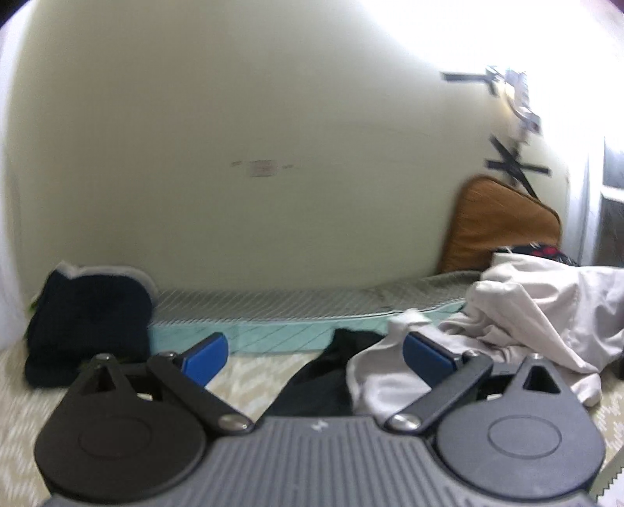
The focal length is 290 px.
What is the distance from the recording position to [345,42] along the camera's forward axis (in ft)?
1.225

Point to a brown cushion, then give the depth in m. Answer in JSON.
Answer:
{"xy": [503, 226], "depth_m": 0.543}

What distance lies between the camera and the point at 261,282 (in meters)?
0.479

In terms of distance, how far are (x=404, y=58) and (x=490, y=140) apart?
25.5cm

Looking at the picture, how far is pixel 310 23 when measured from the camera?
346 mm

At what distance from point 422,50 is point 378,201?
0.314 meters

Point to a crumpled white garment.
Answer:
[538, 308]

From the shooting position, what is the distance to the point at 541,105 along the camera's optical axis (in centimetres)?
49.6

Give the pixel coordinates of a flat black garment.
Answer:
[320,384]

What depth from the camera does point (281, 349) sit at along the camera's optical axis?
381 millimetres

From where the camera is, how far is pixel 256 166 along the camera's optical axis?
416mm

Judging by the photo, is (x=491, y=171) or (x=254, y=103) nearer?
(x=254, y=103)

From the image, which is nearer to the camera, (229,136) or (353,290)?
(229,136)

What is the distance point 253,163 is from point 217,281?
199mm

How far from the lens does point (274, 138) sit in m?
0.407

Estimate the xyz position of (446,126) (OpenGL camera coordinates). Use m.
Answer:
(0.240, 0.258, -0.469)

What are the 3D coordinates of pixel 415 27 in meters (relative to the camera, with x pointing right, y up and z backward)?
(0.177, 0.438, -0.387)

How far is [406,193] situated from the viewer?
0.492 metres

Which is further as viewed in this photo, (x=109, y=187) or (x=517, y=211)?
(x=517, y=211)

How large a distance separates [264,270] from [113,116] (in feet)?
1.188
